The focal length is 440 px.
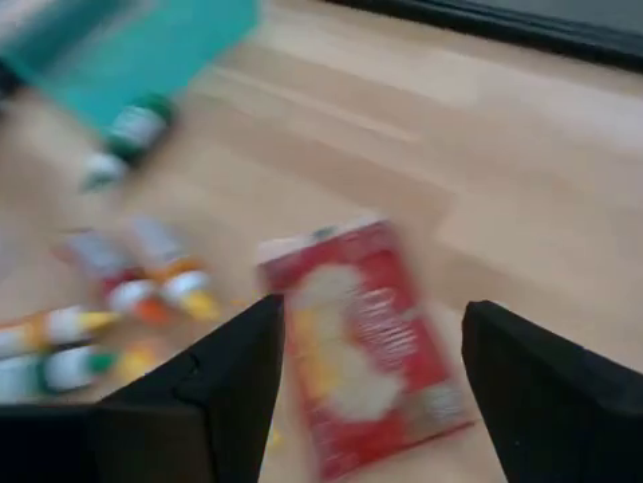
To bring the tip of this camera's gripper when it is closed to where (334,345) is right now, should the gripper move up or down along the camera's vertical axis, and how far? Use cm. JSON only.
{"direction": "down", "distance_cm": 5.4}

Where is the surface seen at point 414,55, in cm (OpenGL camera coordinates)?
(9.8, 19.4, -45.0)

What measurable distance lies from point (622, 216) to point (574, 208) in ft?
0.112

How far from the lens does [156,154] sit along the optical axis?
1.455 feet

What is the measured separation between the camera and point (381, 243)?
33.3cm

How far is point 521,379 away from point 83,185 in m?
0.462

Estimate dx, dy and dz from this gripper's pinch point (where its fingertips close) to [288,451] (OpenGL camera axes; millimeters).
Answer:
(-36, -119, -176)

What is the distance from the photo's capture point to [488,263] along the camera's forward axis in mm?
324

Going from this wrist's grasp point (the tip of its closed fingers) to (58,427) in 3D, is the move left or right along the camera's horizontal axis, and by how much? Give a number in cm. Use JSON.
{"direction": "left", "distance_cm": 3.5}

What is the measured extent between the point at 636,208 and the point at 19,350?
478 mm

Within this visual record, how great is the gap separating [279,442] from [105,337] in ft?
0.547

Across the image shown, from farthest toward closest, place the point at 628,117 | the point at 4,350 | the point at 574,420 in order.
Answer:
the point at 628,117 > the point at 4,350 > the point at 574,420

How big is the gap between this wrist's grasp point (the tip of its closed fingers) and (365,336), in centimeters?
19.7

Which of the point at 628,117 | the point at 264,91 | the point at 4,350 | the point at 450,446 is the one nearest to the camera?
the point at 450,446

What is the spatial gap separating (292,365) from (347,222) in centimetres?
12.7

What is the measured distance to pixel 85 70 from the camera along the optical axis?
535mm

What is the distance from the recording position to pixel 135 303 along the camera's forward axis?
1.094ft

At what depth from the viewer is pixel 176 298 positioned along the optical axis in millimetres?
331

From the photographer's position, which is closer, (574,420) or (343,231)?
(574,420)

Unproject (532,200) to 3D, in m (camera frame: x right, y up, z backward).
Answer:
(0.170, 0.033, -0.343)

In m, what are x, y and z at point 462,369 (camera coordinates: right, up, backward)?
(0.096, -0.086, -0.291)

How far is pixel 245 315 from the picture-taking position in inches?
3.54

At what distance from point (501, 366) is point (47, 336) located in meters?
0.345

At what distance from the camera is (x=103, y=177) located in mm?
417

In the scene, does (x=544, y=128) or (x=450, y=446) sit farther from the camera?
(x=544, y=128)

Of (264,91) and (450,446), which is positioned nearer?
(450,446)

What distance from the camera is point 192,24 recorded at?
1.492 ft
